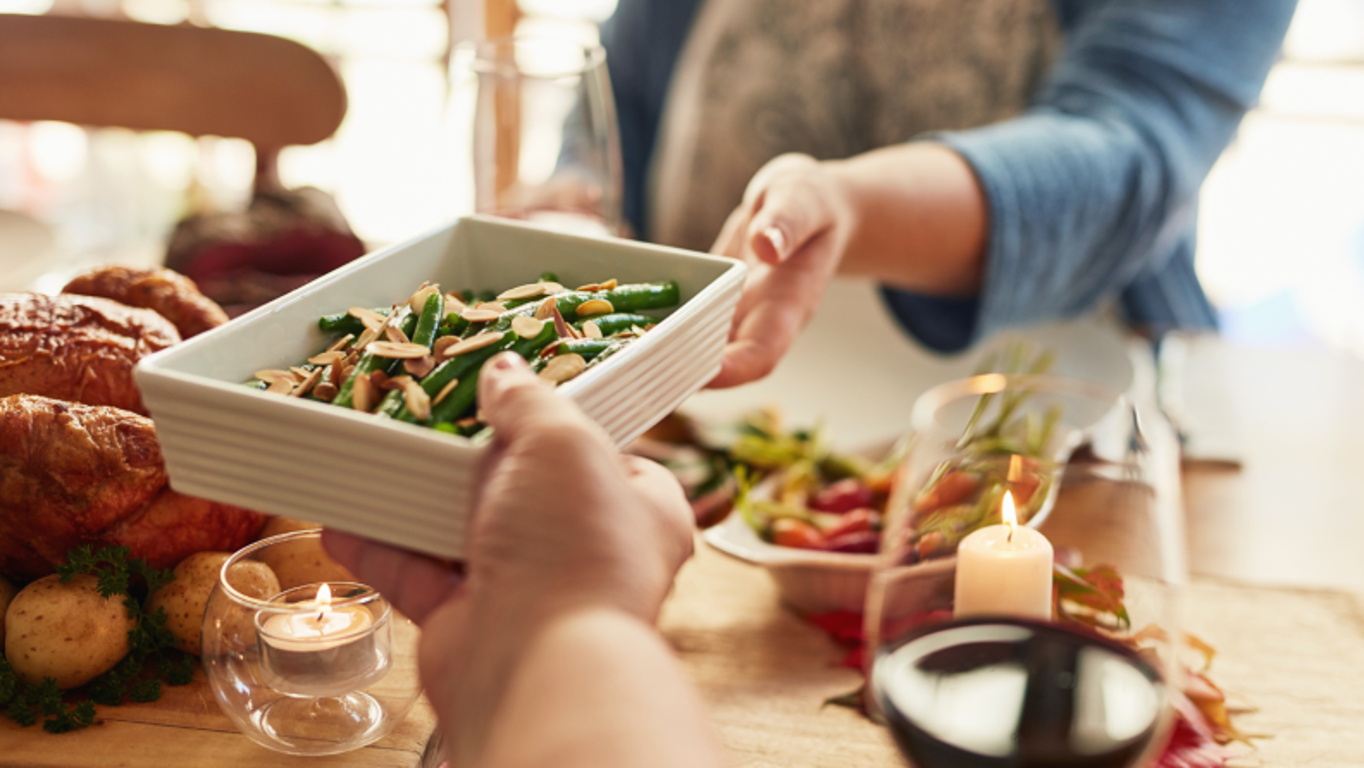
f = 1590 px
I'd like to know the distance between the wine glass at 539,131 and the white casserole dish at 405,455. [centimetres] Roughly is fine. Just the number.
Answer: 44
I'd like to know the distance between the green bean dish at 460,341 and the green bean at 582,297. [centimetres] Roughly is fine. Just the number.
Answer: 8
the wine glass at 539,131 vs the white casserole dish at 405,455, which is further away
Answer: wine glass
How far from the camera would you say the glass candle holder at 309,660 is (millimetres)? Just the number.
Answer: 631
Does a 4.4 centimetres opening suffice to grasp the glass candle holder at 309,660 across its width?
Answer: No
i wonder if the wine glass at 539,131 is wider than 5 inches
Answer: No
